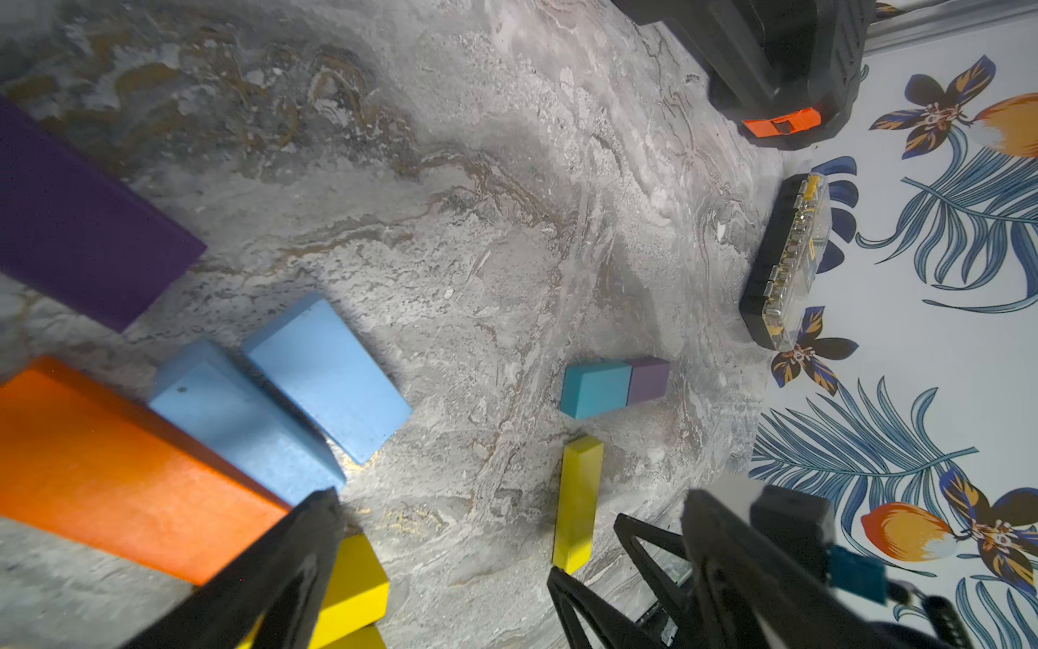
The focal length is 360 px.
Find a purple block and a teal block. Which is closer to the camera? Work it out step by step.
Purple block: at (92, 246), depth ≈ 8.9 cm
Teal block: at (596, 384), depth ≈ 24.1 cm
Compare the depths: 8.9 < 24.1
Answer: purple block
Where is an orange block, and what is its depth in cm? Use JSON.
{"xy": [106, 483], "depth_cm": 9.7}
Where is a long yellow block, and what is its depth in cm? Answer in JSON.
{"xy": [585, 451], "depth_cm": 24.8}
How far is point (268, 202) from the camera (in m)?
0.12
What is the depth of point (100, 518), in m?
0.10
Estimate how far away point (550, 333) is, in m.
0.23
